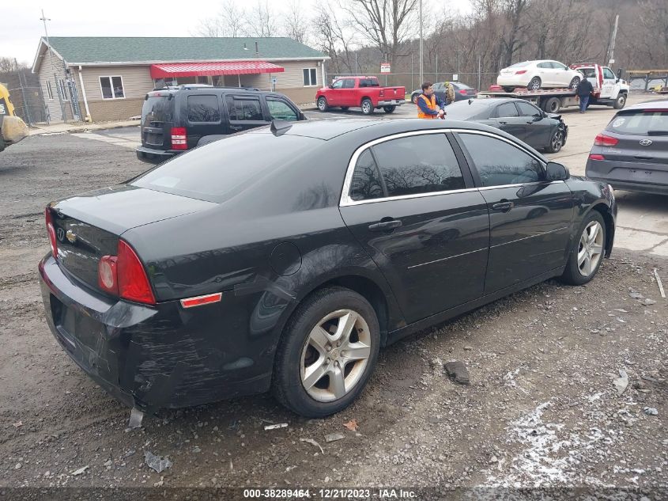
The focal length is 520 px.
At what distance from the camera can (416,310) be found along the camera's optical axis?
11.2 feet

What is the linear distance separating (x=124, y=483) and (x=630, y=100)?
39.4 meters

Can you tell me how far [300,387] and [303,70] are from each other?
1542 inches

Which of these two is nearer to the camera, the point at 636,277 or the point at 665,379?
the point at 665,379

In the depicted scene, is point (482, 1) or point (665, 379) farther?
point (482, 1)

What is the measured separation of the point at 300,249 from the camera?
2.74 metres

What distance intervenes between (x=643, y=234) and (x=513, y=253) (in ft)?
12.3

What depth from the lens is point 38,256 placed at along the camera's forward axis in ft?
19.7

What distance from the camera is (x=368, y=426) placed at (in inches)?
117

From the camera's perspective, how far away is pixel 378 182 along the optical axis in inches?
127

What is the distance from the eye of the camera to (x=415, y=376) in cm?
349

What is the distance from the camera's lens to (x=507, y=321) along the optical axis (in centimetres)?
424

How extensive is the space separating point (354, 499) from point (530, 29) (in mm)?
53511

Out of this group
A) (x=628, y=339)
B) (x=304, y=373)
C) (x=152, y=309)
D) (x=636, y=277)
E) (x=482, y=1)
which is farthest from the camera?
(x=482, y=1)

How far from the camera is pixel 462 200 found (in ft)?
11.8

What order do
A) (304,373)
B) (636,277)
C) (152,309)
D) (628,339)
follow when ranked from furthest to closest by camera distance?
1. (636,277)
2. (628,339)
3. (304,373)
4. (152,309)

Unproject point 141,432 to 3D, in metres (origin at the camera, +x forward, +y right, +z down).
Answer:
(2.93, -1.08, 1.02)

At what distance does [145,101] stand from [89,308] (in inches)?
370

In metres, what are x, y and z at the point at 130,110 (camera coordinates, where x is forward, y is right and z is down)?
(31.39, -12.25, -8.43)

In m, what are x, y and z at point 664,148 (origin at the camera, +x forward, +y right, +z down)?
(7.10, 4.51, -1.39)

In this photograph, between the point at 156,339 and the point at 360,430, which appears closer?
the point at 156,339

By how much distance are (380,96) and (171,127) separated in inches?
724

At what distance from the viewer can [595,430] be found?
2902 millimetres
